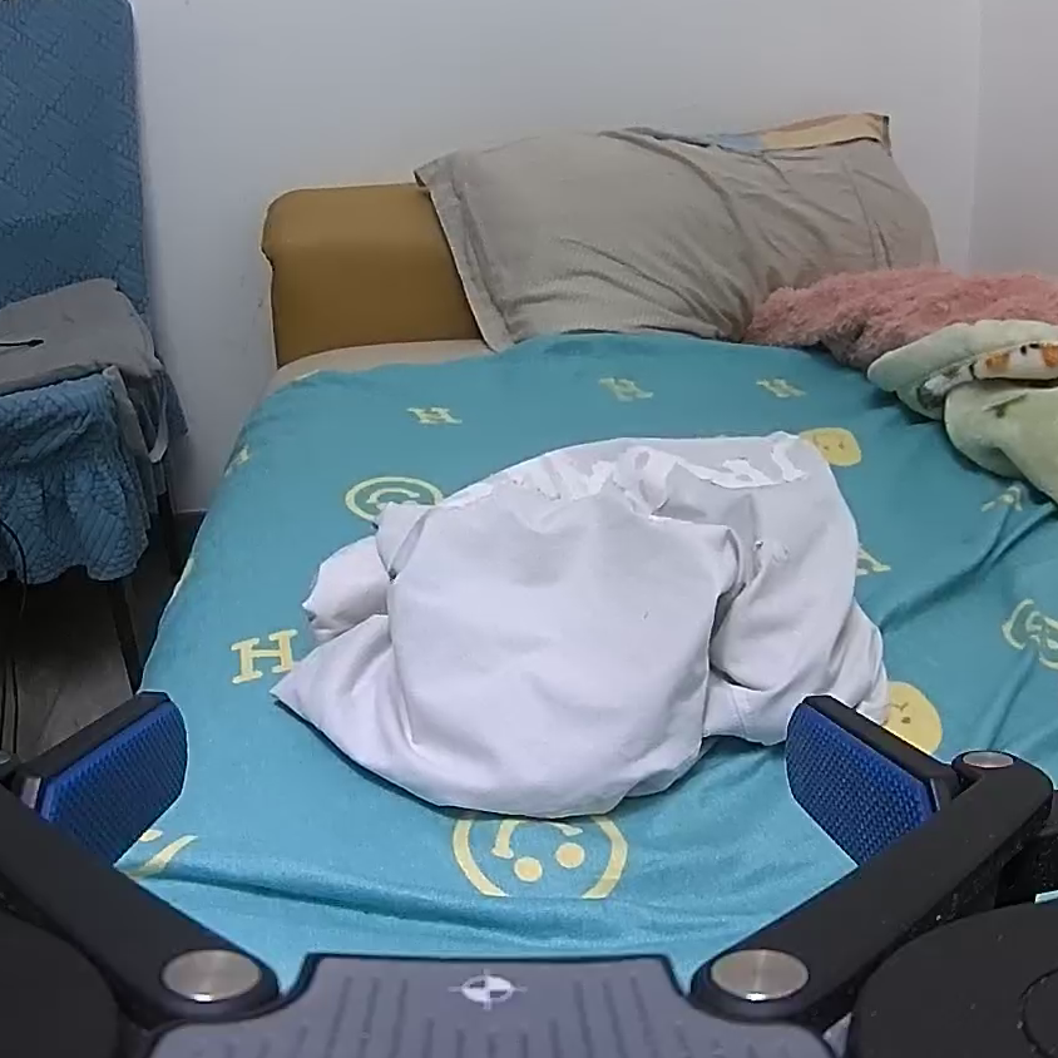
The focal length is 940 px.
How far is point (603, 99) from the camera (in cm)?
126.3
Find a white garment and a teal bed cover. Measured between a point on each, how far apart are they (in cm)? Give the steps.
White garment: pixel (539, 643), depth: about 43.9 cm
Teal bed cover: pixel (281, 846), depth: about 38.8 cm
Gap across the image: about 14.5 cm
Depth gap = 43.9 - 38.8 = 5.1 cm
Total distance = sqrt(gap across the image^2 + depth gap^2) = sqrt(14.5^2 + 5.1^2) = 15.4 cm
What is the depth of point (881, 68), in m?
1.28
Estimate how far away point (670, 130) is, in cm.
127.5
